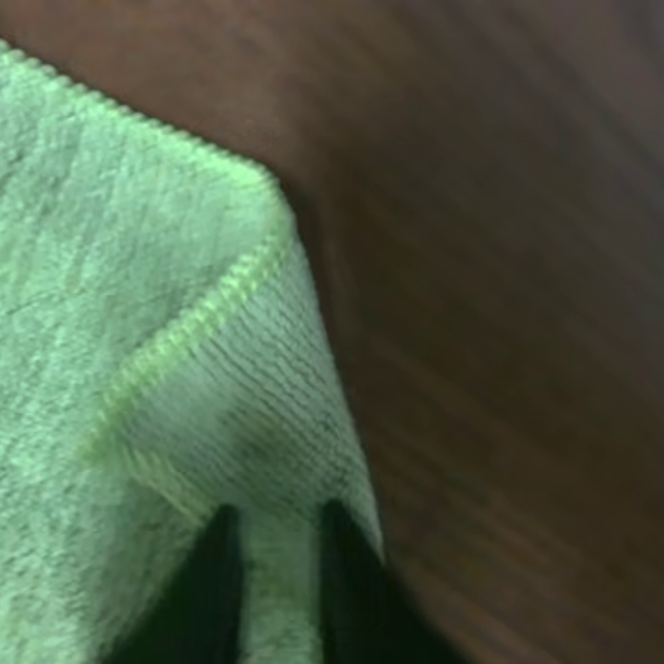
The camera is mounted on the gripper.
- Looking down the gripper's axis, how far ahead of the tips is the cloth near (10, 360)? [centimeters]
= 2.2
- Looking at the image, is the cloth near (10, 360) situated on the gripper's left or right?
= left
